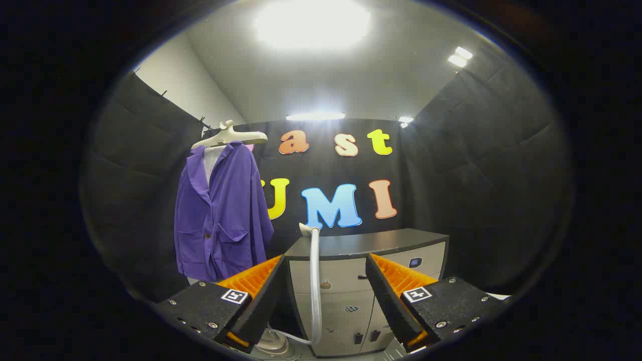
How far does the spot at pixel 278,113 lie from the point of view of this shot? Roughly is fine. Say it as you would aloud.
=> Two hundred eighty-five centimetres.
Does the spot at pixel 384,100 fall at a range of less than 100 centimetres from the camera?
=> No.
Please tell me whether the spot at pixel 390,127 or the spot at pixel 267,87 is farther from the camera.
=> The spot at pixel 267,87.
